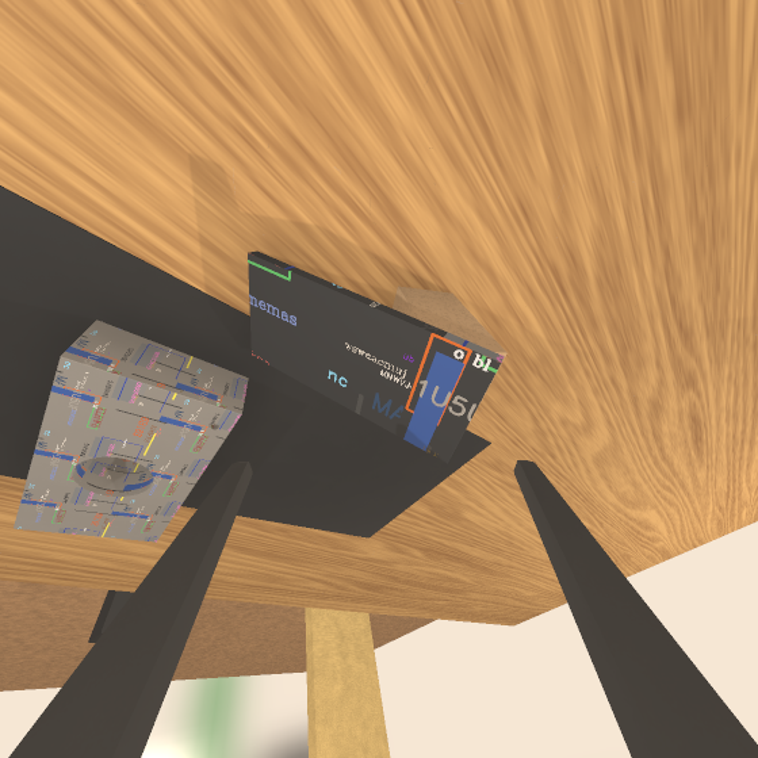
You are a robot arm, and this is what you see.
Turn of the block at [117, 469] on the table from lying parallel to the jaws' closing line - 51°
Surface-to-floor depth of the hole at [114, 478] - 24 millimeters
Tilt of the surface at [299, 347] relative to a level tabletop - 41°
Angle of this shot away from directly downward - 41°
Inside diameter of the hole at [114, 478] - 53 millimeters
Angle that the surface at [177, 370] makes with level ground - 90°
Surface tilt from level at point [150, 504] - 0°
